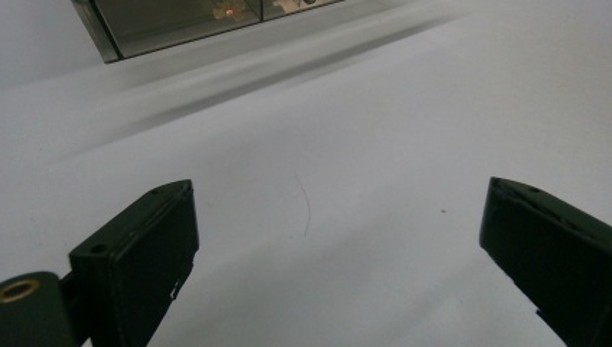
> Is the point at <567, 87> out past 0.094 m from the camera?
yes
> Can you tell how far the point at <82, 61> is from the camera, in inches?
7.6
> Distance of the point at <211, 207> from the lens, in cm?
14.2
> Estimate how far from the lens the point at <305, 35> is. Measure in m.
0.223
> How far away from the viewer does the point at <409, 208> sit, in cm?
14.7
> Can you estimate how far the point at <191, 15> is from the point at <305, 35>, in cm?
7.9
